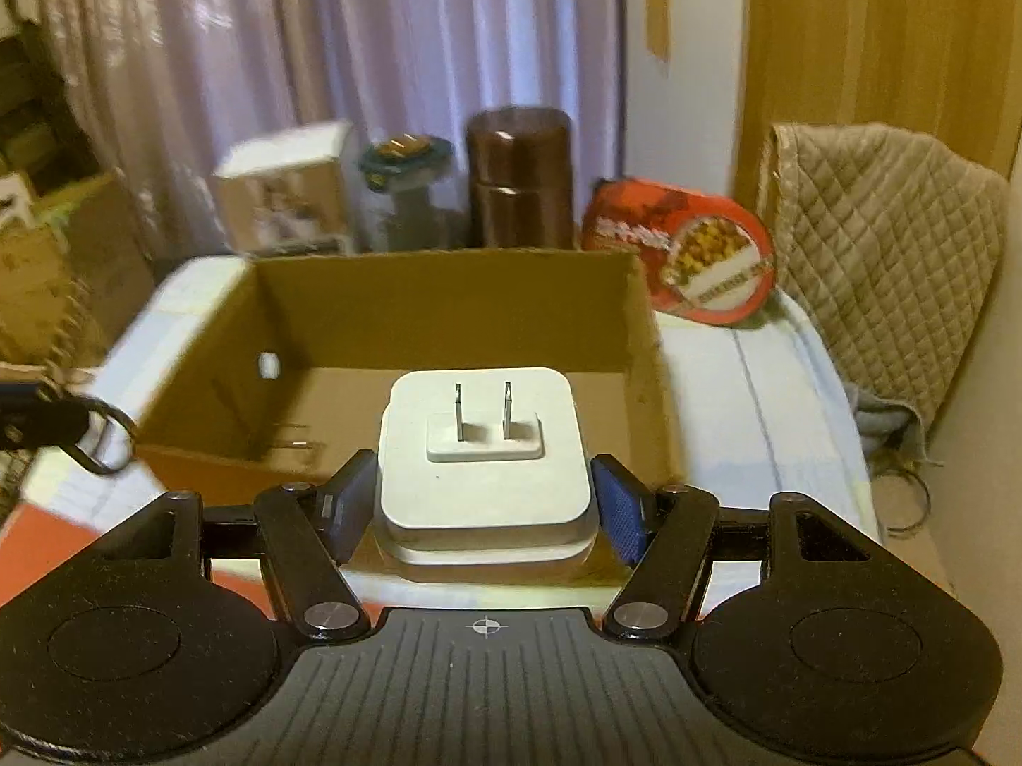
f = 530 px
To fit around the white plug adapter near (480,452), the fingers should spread 4.9 cm.
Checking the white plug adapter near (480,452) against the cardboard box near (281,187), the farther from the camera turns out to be the cardboard box.
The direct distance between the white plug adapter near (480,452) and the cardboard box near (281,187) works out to 44.8 cm.
